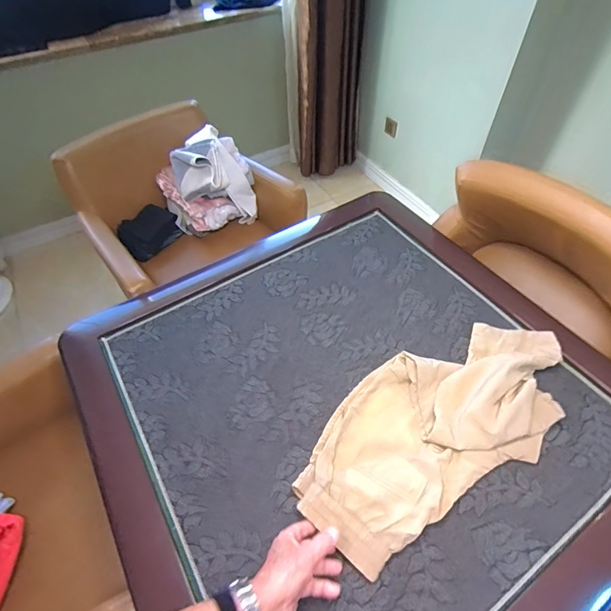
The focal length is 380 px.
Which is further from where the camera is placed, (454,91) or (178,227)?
(454,91)

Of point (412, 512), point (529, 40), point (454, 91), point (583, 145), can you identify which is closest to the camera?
point (412, 512)

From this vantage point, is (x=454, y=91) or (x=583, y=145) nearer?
(x=583, y=145)

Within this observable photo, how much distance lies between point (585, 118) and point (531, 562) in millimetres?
1619

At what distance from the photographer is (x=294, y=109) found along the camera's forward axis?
2.229 metres

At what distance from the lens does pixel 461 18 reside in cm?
174.8

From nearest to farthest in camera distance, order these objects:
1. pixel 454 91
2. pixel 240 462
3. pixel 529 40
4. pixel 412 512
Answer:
pixel 412 512, pixel 240 462, pixel 529 40, pixel 454 91

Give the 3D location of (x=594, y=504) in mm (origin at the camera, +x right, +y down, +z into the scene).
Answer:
(470, 325, 628)

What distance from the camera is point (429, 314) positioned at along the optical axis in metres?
0.880

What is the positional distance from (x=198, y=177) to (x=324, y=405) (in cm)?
97.2

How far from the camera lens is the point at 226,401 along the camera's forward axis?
0.765 metres

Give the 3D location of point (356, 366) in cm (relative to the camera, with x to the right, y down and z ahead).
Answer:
(10.4, 12.6, 79.5)

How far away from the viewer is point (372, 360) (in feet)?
2.643

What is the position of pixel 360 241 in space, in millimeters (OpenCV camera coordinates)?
(148, -172, 1037)

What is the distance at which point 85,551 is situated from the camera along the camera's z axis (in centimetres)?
96.0

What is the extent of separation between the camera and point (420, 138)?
2132 mm

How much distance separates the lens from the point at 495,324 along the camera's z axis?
848 millimetres

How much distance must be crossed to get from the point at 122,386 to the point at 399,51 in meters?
2.033

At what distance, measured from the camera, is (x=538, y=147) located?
1615mm

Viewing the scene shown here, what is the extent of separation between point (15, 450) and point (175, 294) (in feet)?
1.944

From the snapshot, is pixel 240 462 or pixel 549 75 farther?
pixel 549 75

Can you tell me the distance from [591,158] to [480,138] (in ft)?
1.776

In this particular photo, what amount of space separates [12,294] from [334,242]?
70.25 inches
